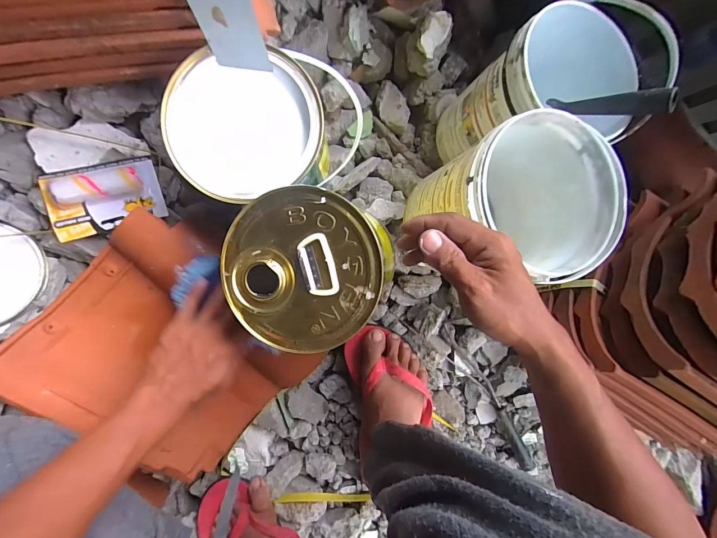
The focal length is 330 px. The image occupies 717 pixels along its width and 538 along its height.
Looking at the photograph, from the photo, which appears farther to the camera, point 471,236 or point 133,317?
point 133,317

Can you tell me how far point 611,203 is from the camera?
36.6cm

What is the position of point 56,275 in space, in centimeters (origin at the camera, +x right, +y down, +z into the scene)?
(-45.7, 1.0, 50.4)

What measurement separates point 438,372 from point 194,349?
37.6 cm

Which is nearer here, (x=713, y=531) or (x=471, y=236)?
(x=471, y=236)

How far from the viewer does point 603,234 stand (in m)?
0.368

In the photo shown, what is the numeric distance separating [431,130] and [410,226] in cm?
36.4

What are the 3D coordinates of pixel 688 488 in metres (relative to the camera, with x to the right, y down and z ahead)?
(0.612, 0.408, 0.619)

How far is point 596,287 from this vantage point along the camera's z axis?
453 millimetres

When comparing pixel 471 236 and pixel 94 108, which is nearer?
pixel 471 236

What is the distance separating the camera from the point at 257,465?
0.570m

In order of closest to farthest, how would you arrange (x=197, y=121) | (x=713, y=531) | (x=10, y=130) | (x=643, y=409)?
(x=197, y=121) < (x=643, y=409) < (x=10, y=130) < (x=713, y=531)

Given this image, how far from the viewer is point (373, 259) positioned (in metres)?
0.315

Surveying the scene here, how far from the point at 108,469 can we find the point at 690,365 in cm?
53.7

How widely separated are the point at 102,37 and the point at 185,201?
245 mm

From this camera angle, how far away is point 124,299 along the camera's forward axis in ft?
1.493

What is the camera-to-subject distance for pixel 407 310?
1.860ft

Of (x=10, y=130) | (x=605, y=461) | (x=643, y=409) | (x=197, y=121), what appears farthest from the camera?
(x=10, y=130)

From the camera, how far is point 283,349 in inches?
13.36

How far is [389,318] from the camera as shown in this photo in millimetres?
564

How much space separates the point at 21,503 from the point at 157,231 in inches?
11.03

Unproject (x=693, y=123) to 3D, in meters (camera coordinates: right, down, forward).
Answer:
(0.616, -0.267, 0.614)

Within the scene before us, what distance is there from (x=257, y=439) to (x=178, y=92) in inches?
20.87
